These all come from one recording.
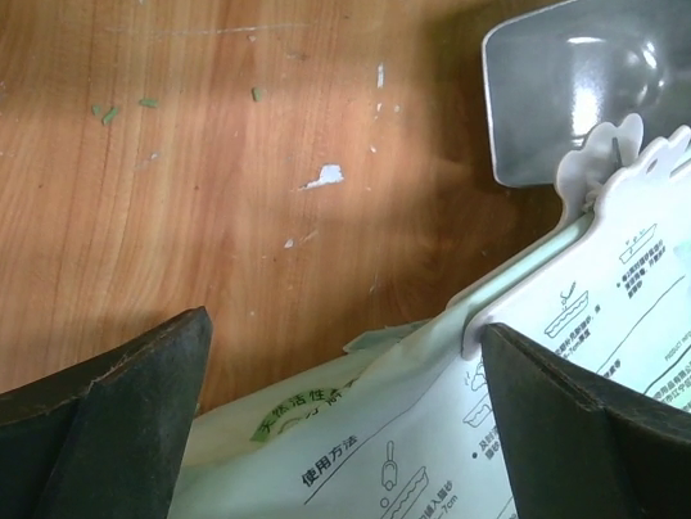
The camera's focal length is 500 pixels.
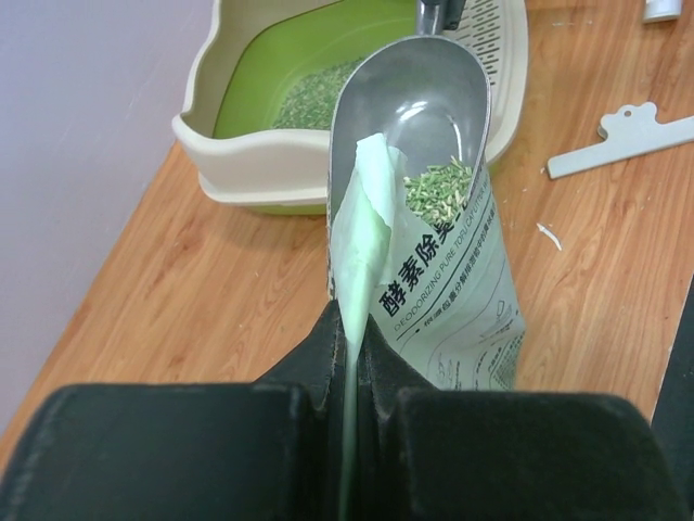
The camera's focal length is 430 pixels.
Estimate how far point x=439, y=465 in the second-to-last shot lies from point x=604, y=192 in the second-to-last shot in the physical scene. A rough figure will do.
approx. 97 mm
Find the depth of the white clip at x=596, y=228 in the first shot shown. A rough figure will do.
approx. 162 mm
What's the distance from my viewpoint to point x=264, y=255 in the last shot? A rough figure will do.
approx. 523 mm
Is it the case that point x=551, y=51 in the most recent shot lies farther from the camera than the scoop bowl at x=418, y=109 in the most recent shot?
yes
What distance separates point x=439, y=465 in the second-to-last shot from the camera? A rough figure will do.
approx. 148 mm
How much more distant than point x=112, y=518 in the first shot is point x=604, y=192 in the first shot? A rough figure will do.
approx. 63 mm
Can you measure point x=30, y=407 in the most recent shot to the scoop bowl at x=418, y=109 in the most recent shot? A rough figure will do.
approx. 680 mm
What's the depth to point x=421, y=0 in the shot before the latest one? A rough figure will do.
approx. 186 mm
